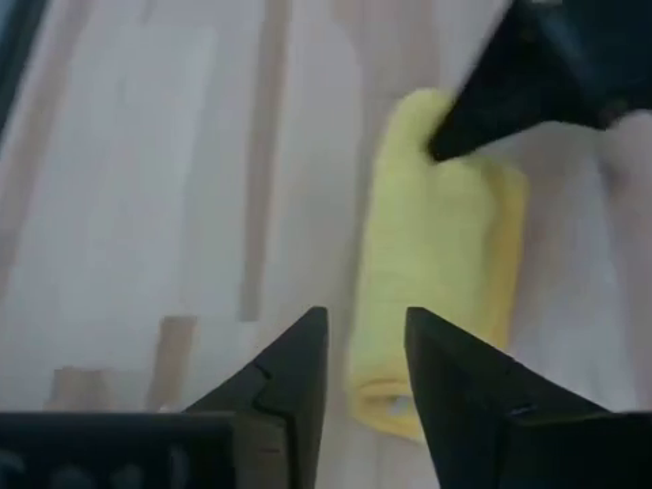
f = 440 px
What's the z-distance of the point at column 455, row 167 from the camera?
A) 0.225 m
B) 0.105 m
C) 0.153 m
A) 0.225 m

Report the depth value at the point at column 588, row 222.
A) 0.133 m
B) 0.232 m
C) 0.077 m
B) 0.232 m

What is the distance between the camera and the point at column 518, row 45?
A) 0.645 m
B) 0.170 m
C) 0.265 m
D) 0.413 m
B) 0.170 m

What's the camera's distance to the point at column 323, row 177?
A) 0.134 m
B) 0.231 m
B) 0.231 m

Tell me the distance from the viewpoint to the point at column 598, row 304.
A) 0.217 m
B) 0.450 m
C) 0.934 m
A) 0.217 m

From where this photo was taken, how far away is the point at column 507, row 55?
A) 0.174 m
B) 0.115 m
A) 0.174 m

For this image, determine the depth of the point at column 26, row 67.
A) 0.241 m
B) 0.142 m
A) 0.241 m

